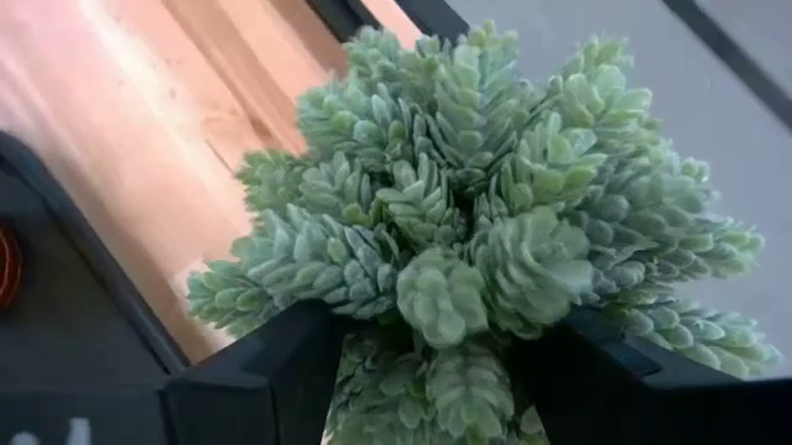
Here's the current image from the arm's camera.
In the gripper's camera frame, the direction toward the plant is up.
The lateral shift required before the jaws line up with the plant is 1.2 cm to the right.
